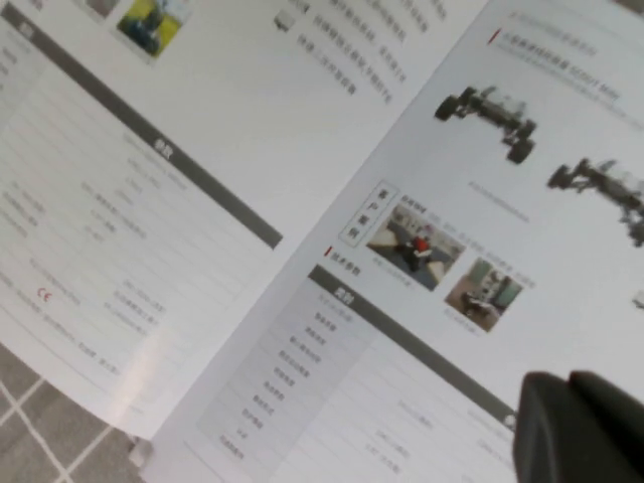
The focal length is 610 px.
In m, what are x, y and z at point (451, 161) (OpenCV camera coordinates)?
(0.057, -0.040, 0.263)

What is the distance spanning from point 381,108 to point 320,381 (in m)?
0.120

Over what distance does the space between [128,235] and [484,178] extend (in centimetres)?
15.5

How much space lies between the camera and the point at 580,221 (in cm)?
25.1

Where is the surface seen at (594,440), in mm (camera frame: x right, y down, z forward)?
(40, 27, 89)

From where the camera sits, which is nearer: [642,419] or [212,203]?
[642,419]

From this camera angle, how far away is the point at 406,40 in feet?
0.872

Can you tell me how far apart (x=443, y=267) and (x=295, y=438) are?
0.094 meters

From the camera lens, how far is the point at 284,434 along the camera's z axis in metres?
0.256

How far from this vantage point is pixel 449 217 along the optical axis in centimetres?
25.9

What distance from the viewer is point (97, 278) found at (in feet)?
0.872

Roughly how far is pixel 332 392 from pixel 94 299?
11.0 centimetres

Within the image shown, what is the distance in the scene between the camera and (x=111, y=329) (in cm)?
26.4

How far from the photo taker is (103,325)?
264 mm

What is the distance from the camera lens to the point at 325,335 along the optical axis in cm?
26.0

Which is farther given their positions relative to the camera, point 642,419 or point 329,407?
point 329,407

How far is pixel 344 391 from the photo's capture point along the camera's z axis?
0.844ft

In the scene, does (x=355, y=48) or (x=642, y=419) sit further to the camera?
(x=355, y=48)

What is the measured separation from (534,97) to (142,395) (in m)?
0.209

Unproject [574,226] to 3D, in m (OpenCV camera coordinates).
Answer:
(0.104, -0.011, 0.251)

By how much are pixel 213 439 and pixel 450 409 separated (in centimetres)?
10.0
